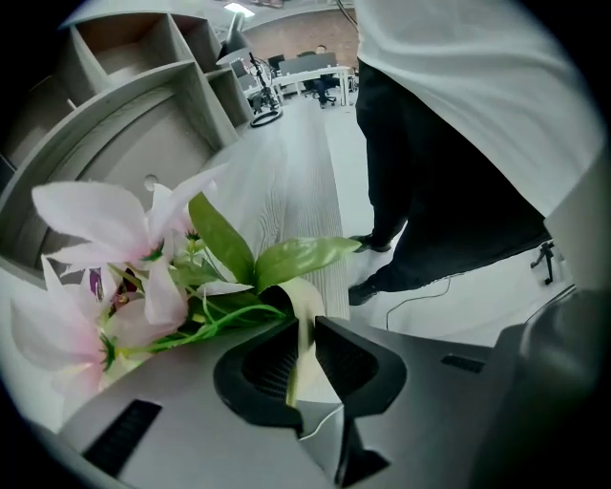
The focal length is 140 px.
Q: How far apart are the surface at (261, 209) and the desk at (296, 181) in real space, point to point? Use centimetres.
A: 8.5
Q: At what distance from the camera does the desk at (296, 181) appear? Use centimetres.
A: 26.1
Q: What's the camera depth reading for the surface at (388, 243)? Use centimetres.
A: 77.1
Q: How far does the camera sit from the surface at (261, 209)? Use centimetres.
A: 24.8
Q: how far away is the surface at (252, 143) from the camera in this shot
Use centimetres.
A: 38.8
Q: Next: the surface at (221, 157) or the surface at (280, 184), which is closer to the camera?
A: surface at (280, 184)
Q: how far between the surface at (322, 156) and the surface at (221, 157)
Use centimetres.
A: 35.5
Q: ok so the surface at (373, 299) and the surface at (322, 156), which one is further away from the camera in this shot
A: surface at (373, 299)
